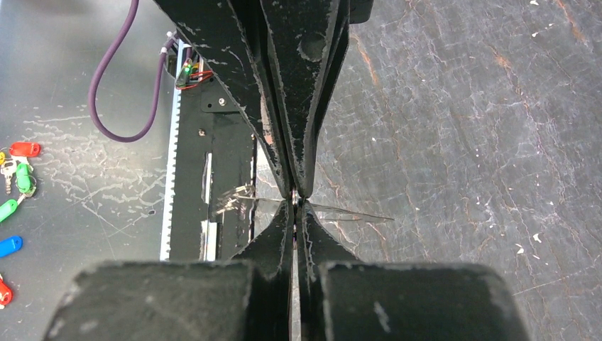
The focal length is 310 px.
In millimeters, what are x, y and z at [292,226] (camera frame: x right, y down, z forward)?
(-3, 19, 107)

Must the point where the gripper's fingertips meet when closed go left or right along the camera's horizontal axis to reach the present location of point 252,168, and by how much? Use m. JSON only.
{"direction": "left", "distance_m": 0.064}

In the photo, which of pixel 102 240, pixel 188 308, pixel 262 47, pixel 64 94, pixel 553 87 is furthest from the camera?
pixel 64 94

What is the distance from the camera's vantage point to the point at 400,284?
32 mm

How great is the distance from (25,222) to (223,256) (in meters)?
0.31

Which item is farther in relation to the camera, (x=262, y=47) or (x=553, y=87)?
(x=553, y=87)

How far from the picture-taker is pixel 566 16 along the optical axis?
15.93 inches

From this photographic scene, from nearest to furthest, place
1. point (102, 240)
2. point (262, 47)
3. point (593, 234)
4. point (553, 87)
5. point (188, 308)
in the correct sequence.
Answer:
point (188, 308) → point (262, 47) → point (593, 234) → point (553, 87) → point (102, 240)

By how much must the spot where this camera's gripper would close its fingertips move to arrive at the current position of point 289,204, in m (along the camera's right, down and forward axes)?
(-0.003, -0.002, -0.015)

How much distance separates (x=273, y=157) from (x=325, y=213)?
289mm

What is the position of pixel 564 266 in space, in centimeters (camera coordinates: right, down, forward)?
(31.1, 11.1, 35.7)

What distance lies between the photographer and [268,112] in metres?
0.11

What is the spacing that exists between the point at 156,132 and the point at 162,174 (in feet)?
0.21

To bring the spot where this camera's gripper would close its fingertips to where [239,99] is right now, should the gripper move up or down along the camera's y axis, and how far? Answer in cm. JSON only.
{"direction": "up", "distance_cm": 4.1}

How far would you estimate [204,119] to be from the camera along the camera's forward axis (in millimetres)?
442

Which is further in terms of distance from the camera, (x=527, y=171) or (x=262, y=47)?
(x=527, y=171)

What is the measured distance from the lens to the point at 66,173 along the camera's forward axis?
45.8 centimetres

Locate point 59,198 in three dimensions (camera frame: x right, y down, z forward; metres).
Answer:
(-0.358, 0.040, 0.453)

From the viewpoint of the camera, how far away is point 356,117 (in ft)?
1.37

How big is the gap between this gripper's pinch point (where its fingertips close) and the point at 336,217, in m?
0.26

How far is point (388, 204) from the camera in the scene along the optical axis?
39.4 cm

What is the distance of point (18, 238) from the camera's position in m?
0.45

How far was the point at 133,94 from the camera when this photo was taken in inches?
18.43

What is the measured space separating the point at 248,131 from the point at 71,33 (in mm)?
357

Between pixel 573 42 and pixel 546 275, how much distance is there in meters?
0.30

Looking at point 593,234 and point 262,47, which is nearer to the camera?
point 262,47

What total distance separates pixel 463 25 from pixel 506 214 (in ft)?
0.85
